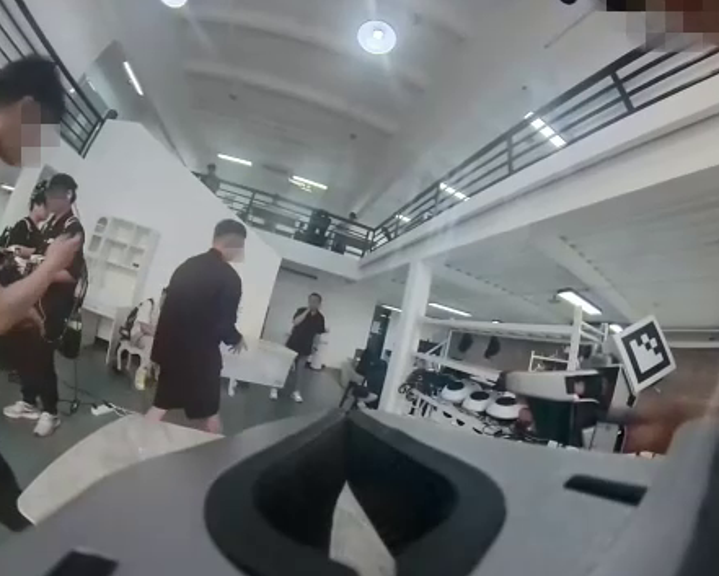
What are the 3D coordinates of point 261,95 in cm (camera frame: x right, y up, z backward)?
(-228.5, 465.0, -476.3)

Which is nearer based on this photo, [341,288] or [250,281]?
[250,281]

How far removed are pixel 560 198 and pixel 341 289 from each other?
4.855 meters

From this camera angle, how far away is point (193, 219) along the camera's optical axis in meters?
3.151

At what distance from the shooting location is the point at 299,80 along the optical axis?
4.368 metres

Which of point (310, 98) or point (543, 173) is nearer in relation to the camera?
point (543, 173)

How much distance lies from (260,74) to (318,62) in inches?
55.55

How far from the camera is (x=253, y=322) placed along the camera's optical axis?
345.9 centimetres

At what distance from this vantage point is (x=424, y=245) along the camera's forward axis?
10.837ft

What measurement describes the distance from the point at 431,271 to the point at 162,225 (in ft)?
13.064

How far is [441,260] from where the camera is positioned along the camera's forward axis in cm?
317.0

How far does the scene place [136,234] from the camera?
268.7cm

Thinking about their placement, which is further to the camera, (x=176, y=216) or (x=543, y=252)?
(x=176, y=216)

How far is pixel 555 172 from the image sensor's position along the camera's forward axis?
1502 mm

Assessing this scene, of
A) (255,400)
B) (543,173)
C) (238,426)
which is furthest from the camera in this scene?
(255,400)

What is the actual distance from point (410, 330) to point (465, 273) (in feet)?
5.575

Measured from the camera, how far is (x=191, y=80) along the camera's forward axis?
4.235 meters

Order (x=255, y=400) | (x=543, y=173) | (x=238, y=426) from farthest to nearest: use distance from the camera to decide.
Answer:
(x=255, y=400) → (x=238, y=426) → (x=543, y=173)

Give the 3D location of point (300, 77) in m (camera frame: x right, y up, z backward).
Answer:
(-1.212, 4.587, -4.298)

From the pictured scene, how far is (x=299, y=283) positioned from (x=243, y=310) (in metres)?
2.257

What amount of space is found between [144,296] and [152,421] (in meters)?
3.170

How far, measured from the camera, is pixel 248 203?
516.6 centimetres

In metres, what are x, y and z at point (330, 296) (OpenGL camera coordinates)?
(-0.699, -0.193, -5.814)
